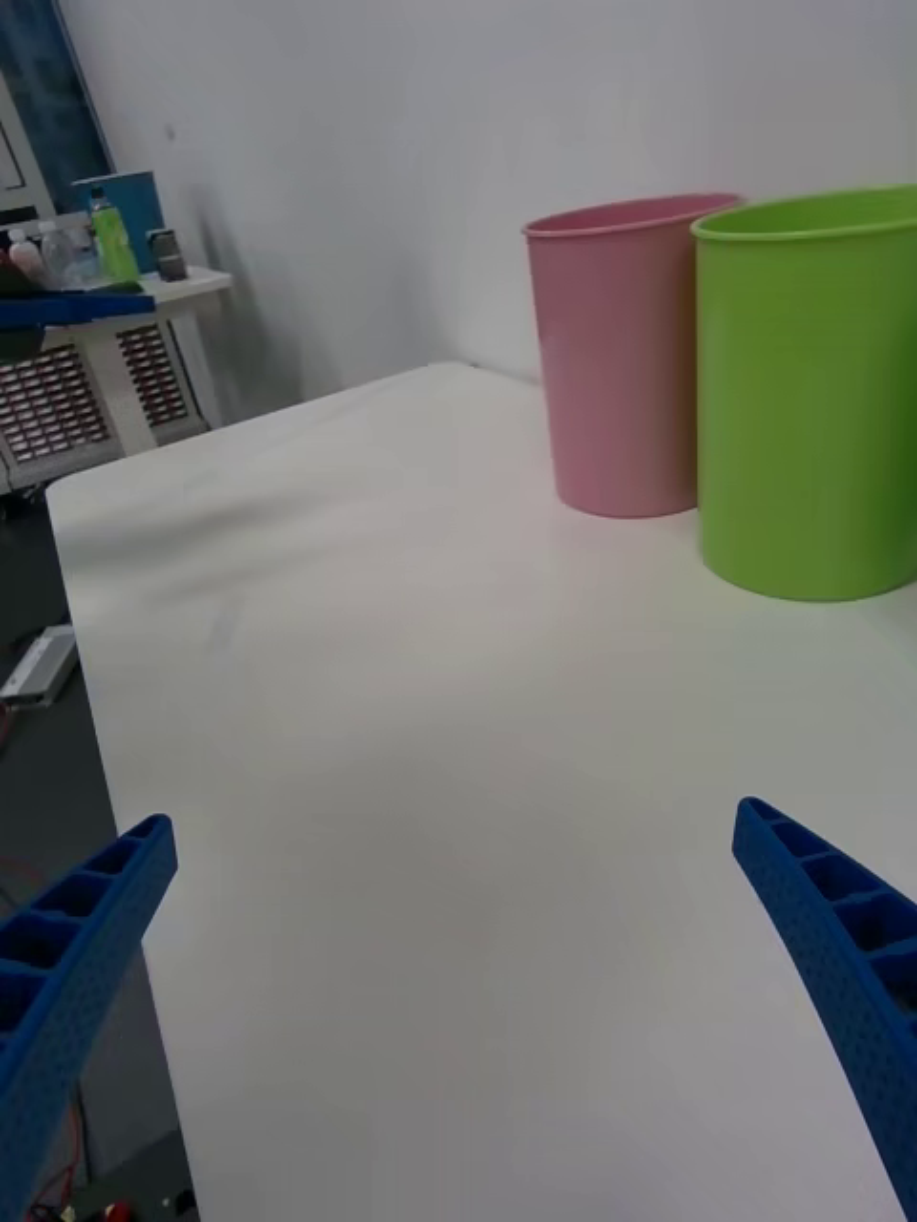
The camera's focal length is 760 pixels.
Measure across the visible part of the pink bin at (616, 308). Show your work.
Real size ≈ 26.8 cm
Opposite edges: (630, 201), (669, 511)
Size in pixels = sqrt((669 - 630)^2 + (511 - 201)^2) = 312 px
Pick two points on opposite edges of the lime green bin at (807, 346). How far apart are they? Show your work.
Real size ≈ 26.8 cm
Opposite edges: (805, 197), (805, 598)
Size in pixels = 598 - 197 = 401 px
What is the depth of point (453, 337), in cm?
113.0
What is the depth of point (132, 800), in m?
0.424
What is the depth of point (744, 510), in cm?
48.1
